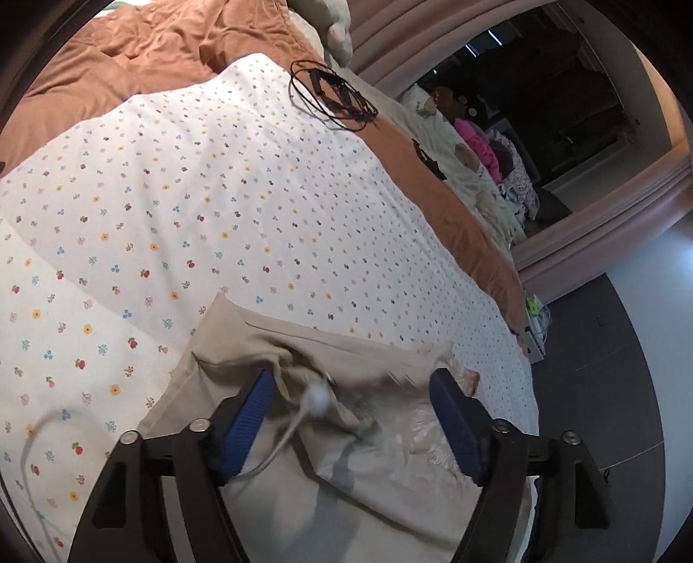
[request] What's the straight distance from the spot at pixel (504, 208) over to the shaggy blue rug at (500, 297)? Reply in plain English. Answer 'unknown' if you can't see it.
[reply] unknown
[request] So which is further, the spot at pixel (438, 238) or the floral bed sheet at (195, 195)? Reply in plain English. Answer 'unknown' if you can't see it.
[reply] In terms of distance to the camera, between the spot at pixel (438, 238) and the floral bed sheet at (195, 195) the larger belongs to the spot at pixel (438, 238).
